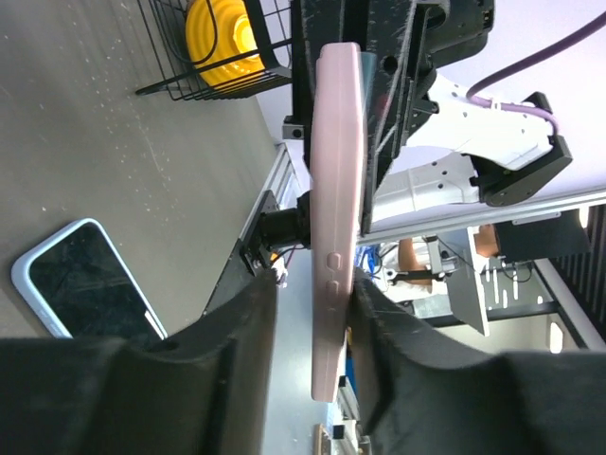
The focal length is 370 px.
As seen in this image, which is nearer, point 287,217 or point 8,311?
point 8,311

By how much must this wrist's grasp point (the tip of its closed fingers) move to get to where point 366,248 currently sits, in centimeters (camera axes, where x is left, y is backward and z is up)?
(-17.7, -97.2, -4.3)

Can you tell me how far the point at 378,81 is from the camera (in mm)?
176

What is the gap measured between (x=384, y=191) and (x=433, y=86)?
20.4cm

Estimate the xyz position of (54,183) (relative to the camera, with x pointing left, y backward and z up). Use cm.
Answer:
(18.7, -27.0, 3.3)

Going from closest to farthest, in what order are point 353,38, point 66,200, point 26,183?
point 353,38
point 26,183
point 66,200

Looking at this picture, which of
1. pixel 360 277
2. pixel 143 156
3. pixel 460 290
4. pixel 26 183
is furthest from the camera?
pixel 460 290

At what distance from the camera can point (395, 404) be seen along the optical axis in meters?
0.064

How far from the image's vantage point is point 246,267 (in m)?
0.555

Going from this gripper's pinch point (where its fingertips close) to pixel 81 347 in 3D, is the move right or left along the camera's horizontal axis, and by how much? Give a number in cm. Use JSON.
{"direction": "left", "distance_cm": 2.2}

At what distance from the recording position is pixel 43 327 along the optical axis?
9.48 inches

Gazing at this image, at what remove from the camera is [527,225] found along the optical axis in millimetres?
1075

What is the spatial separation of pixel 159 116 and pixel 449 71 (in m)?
0.557

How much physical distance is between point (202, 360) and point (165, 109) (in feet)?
1.406

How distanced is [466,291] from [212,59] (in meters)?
0.995

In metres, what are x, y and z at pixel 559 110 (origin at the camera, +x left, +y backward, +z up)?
(-0.499, -0.726, 0.233)

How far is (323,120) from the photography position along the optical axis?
9.3cm

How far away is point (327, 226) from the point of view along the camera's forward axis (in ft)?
0.343

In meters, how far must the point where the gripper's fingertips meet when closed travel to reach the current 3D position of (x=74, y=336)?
0.198

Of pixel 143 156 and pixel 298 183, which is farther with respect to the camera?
pixel 298 183

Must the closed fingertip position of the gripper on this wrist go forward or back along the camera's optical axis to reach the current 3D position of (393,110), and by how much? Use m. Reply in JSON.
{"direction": "forward", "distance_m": 0.050}

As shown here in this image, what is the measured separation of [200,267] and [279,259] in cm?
23.4

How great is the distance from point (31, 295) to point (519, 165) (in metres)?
0.482

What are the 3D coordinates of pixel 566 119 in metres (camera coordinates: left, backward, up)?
(-0.520, -0.735, 0.217)

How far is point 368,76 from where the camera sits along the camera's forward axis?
0.173m

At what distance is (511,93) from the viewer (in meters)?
0.716

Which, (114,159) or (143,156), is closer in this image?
(114,159)
